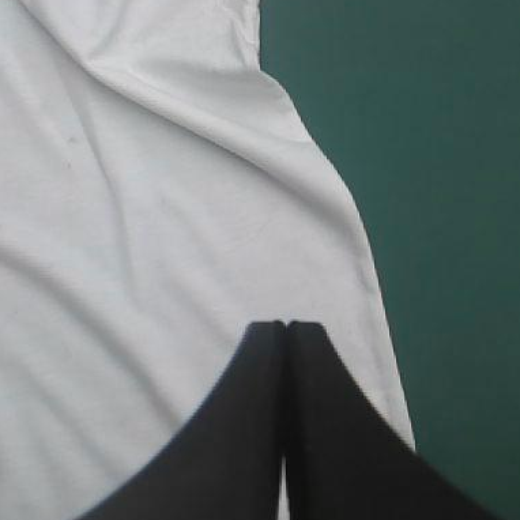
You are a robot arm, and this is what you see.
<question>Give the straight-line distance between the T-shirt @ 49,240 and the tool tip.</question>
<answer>Approx. 0.27 meters</answer>
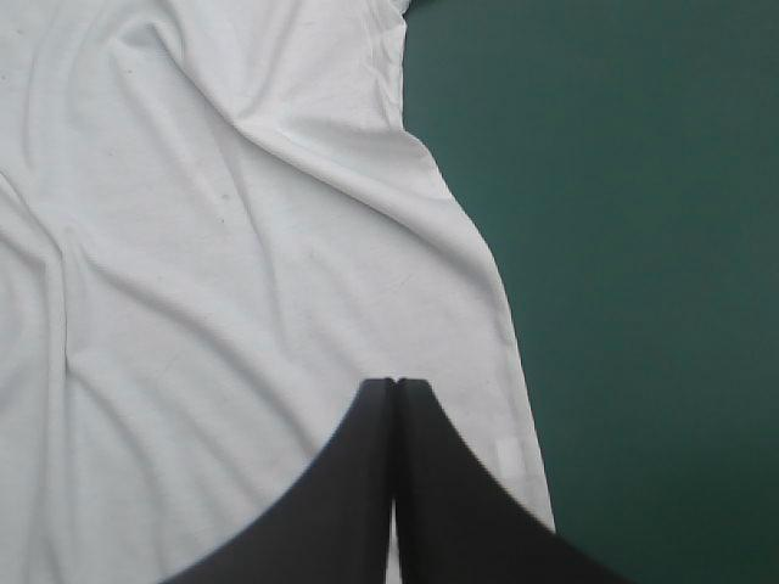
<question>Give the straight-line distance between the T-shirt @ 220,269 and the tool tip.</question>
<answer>Approx. 0.24 meters</answer>
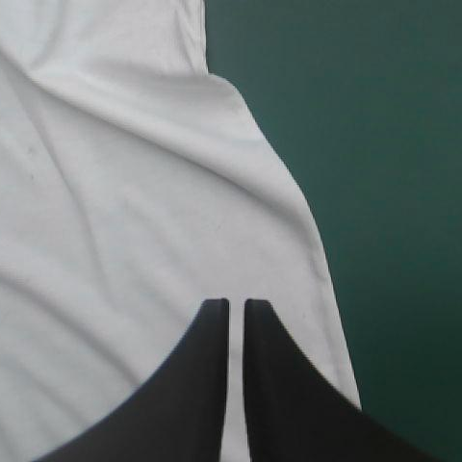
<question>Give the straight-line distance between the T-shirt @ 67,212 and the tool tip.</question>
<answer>Approx. 0.19 meters</answer>
